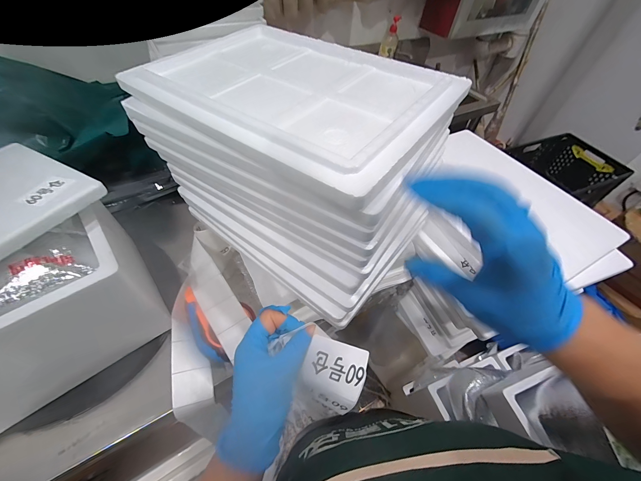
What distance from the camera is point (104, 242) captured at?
0.401 meters

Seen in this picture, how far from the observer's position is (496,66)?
181.6 cm

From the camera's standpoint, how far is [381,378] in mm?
1204

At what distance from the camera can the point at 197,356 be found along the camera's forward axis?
0.477 metres

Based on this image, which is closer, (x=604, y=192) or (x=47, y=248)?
(x=47, y=248)

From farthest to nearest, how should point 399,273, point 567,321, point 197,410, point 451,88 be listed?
point 399,273, point 197,410, point 451,88, point 567,321

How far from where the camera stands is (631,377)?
0.642 feet

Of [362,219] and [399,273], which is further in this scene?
[399,273]

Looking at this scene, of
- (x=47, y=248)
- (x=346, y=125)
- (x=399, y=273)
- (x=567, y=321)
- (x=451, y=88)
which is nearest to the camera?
(x=567, y=321)

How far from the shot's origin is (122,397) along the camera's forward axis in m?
0.473

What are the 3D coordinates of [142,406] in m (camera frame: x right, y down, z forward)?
(-0.307, 0.286, 0.465)

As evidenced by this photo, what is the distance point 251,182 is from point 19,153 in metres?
0.448

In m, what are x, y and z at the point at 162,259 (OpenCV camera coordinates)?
(-0.384, 0.047, 0.658)

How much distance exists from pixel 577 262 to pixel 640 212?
91.3cm

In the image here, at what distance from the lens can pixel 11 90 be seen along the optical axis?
0.734 meters

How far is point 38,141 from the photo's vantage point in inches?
30.94

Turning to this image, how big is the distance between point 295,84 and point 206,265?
37.5cm

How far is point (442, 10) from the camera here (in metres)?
1.288

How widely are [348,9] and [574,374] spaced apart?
150.2 centimetres

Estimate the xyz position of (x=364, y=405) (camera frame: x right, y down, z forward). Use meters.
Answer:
(0.191, 0.712, 1.167)

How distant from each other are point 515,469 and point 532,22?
222.2cm

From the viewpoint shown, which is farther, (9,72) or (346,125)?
(9,72)

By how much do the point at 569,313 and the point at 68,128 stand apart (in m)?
1.113
